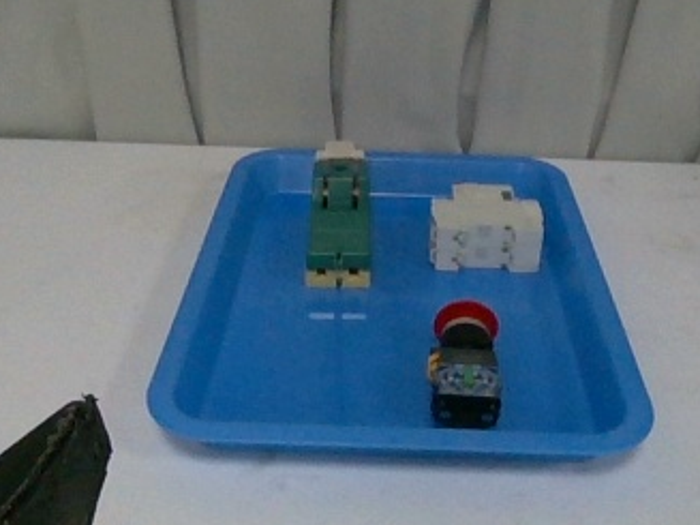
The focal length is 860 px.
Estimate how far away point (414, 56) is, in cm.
68.2
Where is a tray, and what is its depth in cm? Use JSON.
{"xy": [215, 388], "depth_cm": 48.9}
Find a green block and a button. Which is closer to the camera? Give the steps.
Green block: pixel (343, 228), depth ≈ 58.7 cm
Button: pixel (467, 369), depth ≈ 46.1 cm
Compare the depths: 46.1 < 58.7
Answer: button
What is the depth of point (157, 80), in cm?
70.6
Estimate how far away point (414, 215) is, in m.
0.665
